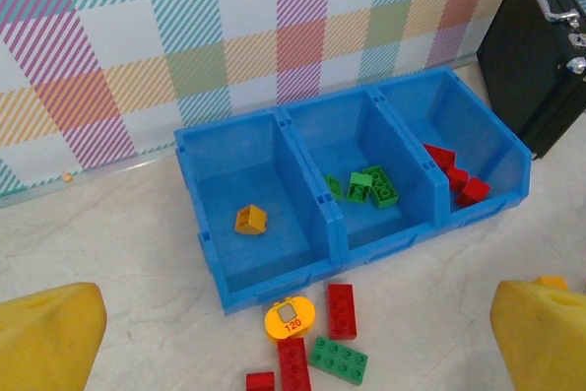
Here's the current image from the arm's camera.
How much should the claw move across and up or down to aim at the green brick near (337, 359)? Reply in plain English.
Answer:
Translate 5 centimetres to the right and 34 centimetres down.
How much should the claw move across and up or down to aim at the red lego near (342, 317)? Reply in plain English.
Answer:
Translate 6 centimetres to the right and 31 centimetres down.
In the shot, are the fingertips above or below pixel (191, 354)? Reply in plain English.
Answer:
The fingertips appear above pixel (191, 354) in the shot.
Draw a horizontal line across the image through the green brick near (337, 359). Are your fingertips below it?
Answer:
No.
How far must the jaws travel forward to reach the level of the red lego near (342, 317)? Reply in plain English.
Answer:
Roughly 27 centimetres.
